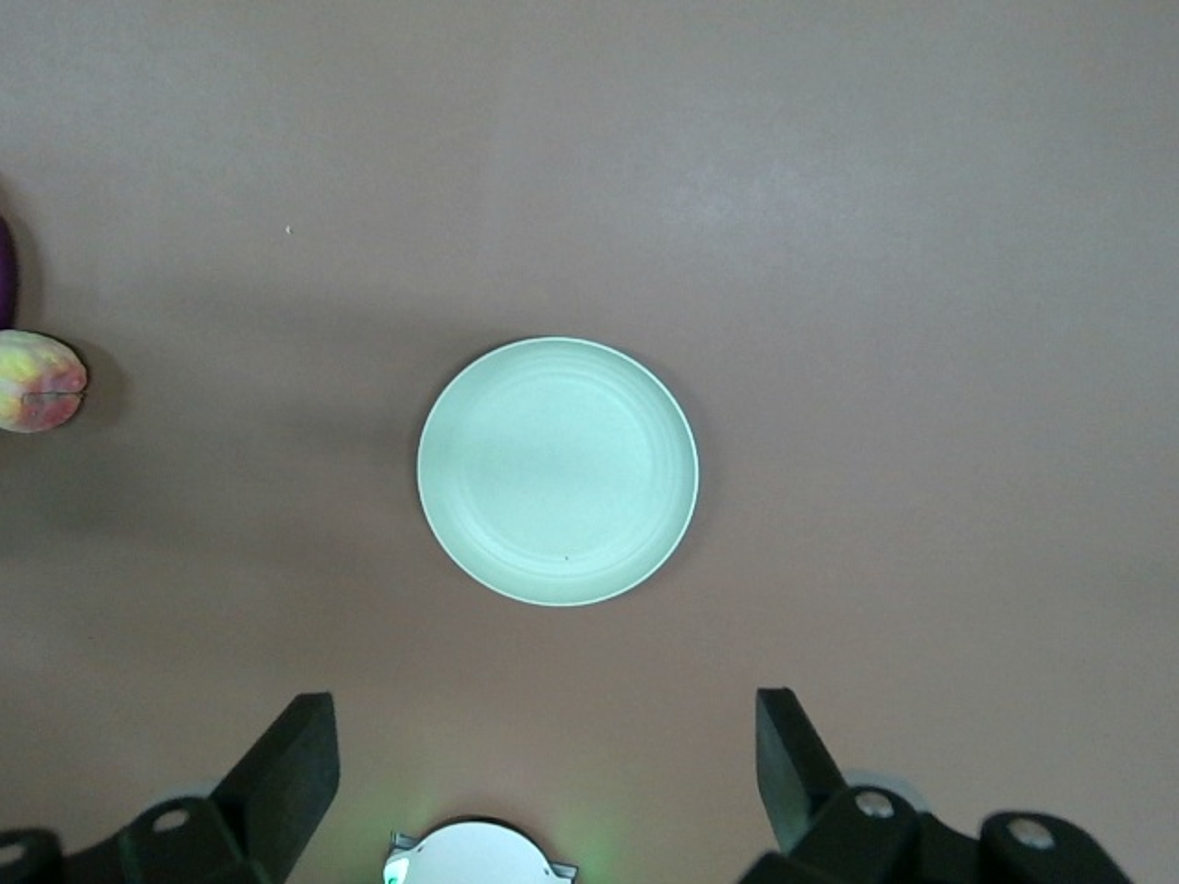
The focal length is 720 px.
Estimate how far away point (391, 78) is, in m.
0.518
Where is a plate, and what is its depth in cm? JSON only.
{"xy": [559, 470], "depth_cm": 58.4}
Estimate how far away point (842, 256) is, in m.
0.540
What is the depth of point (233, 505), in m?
0.609
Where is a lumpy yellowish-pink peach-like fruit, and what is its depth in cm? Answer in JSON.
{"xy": [43, 372], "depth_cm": 53.4}
